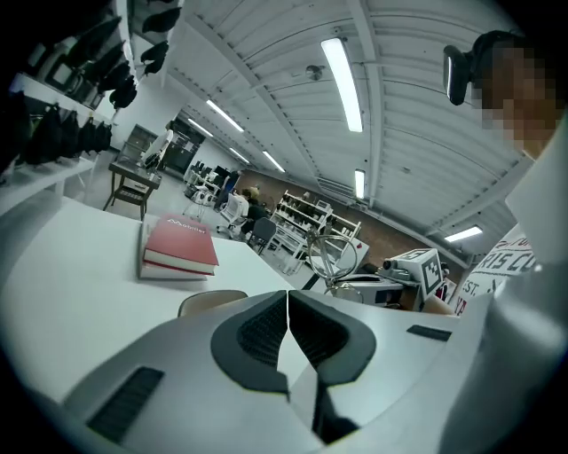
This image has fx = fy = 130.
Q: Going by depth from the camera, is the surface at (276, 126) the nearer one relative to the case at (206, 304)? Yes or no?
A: no
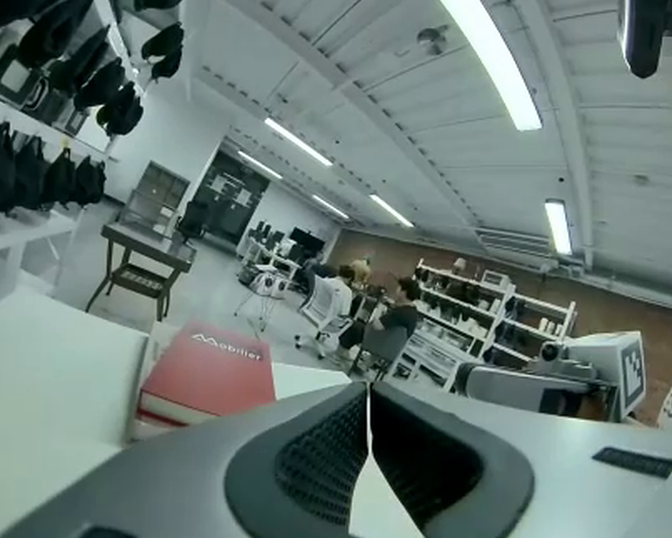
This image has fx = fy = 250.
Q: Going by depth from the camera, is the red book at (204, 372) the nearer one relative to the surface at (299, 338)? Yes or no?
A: yes
